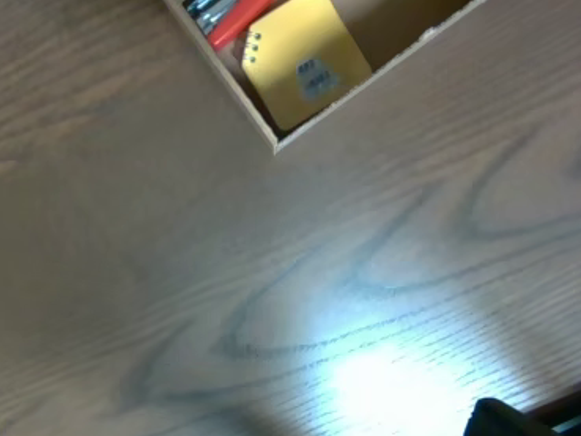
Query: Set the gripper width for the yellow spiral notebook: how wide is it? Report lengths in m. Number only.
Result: 0.079
